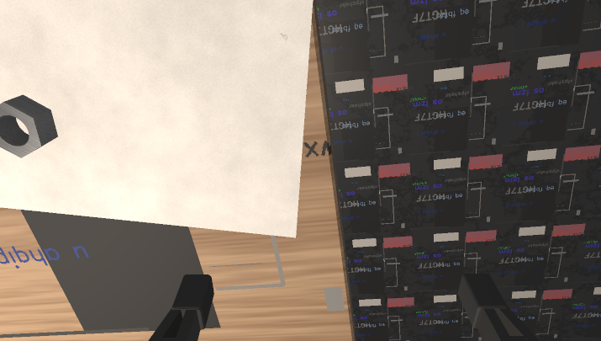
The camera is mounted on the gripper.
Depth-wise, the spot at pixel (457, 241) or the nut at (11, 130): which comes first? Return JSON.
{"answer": "nut at (11, 130)"}
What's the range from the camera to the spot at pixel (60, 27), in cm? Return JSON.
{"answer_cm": 23.6}
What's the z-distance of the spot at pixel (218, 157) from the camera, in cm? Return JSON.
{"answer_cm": 26.4}
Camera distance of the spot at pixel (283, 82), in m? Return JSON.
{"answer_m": 0.239}
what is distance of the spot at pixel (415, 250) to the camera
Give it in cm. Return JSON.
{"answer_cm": 103.5}
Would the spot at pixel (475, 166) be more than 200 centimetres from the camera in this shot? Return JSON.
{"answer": false}
